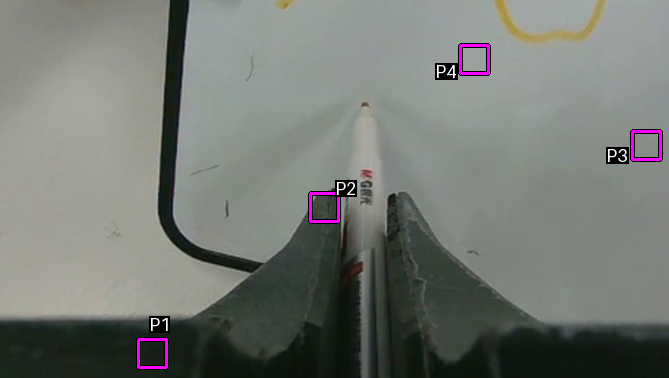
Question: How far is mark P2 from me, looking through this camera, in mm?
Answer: ~131 mm

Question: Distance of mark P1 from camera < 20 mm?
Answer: no

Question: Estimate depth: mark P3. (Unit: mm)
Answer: ~213 mm

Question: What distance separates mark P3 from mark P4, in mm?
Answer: ~67 mm

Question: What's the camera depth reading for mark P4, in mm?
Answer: ~208 mm

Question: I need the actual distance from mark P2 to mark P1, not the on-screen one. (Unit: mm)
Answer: ~97 mm

